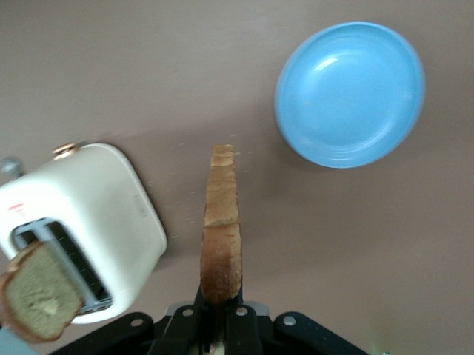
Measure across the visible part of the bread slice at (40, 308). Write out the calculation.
Actual size: about 10.7 cm
Opposite edges: (10, 262), (59, 336)
Size in the image = sqrt((59 - 10)^2 + (336 - 262)^2) = 89 px
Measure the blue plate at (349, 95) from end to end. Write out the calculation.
Actual size: about 20.4 cm
Opposite edges: (275, 95), (424, 95)
Size in the image = 424 - 275 = 149 px
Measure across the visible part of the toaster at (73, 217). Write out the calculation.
Actual size: about 21.2 cm
Opposite edges: (40, 167), (130, 303)
Size in the image = sqrt((130 - 40)^2 + (303 - 167)^2) = 163 px
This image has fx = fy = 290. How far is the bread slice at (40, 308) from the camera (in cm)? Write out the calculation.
Depth = focal length * actual size / size in the image = 290 * 10.7 / 89 = 34.9 cm
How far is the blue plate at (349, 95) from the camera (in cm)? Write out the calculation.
Depth = focal length * actual size / size in the image = 290 * 20.4 / 149 = 39.7 cm
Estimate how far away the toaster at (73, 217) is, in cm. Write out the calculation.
Depth = focal length * actual size / size in the image = 290 * 21.2 / 163 = 37.7 cm
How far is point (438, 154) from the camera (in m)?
0.443
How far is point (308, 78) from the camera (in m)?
0.406
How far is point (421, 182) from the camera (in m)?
0.461
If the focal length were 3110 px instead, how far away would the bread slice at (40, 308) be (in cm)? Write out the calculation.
Depth = focal length * actual size / size in the image = 3110 * 10.7 / 89 = 373.9 cm
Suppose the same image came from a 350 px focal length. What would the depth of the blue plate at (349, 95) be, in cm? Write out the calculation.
Depth = focal length * actual size / size in the image = 350 * 20.4 / 149 = 47.9 cm
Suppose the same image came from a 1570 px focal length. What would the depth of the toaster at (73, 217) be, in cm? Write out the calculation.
Depth = focal length * actual size / size in the image = 1570 * 21.2 / 163 = 204.2 cm
